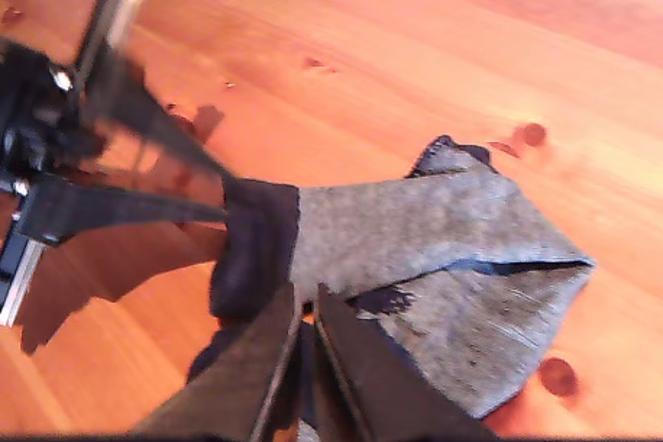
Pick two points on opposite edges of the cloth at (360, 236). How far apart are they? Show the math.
True size ≈ 15.1 cm
Endpoints: (225, 184), (563, 315)
Size in pixels = sqrt((563 - 225)^2 + (315 - 184)^2) = 362 px
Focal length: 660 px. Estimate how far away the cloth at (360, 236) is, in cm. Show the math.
Depth = focal length * true size / size in pixels = 660 * 15.1 / 362 = 27.5 cm
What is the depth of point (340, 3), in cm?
46.1
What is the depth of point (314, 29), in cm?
44.8
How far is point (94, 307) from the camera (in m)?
0.327
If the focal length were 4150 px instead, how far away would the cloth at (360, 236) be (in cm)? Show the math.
Depth = focal length * true size / size in pixels = 4150 * 15.1 / 362 = 173.1 cm
